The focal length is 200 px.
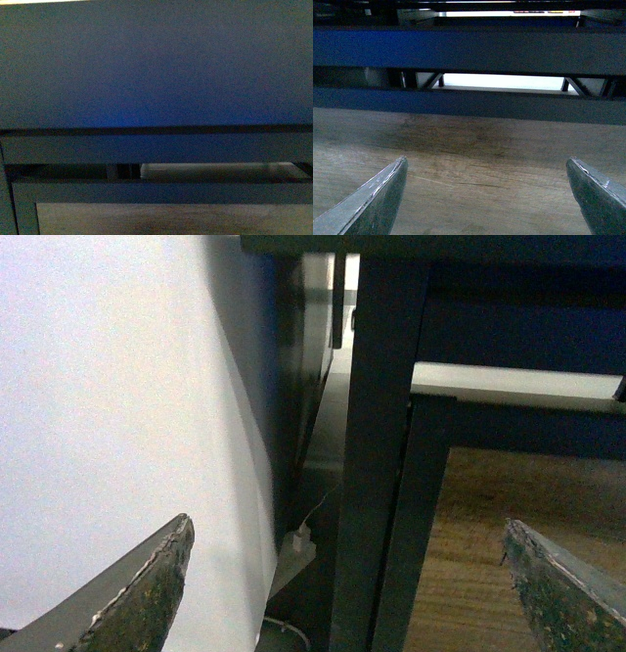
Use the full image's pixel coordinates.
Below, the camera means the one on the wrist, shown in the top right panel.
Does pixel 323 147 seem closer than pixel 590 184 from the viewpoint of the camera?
No

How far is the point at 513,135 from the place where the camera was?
9.54 inches

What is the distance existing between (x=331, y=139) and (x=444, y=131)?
15.8cm

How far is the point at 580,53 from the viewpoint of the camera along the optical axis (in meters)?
0.15

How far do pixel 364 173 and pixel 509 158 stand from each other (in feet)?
0.60

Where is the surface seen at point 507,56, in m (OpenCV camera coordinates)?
(0.032, -0.053, 0.162)

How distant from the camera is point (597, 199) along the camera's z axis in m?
0.08

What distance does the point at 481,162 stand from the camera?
0.781 ft

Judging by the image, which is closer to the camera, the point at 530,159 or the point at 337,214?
the point at 337,214

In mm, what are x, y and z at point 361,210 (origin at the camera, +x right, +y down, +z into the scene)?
(-36, 30, 64)

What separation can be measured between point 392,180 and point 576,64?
16.0 centimetres

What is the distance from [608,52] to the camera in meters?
0.15

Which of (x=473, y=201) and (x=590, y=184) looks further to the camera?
(x=473, y=201)

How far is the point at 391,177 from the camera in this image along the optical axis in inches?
3.21

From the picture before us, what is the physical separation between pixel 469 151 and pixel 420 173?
6.6 cm

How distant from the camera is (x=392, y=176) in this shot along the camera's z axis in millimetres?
82

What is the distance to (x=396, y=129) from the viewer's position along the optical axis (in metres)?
0.26
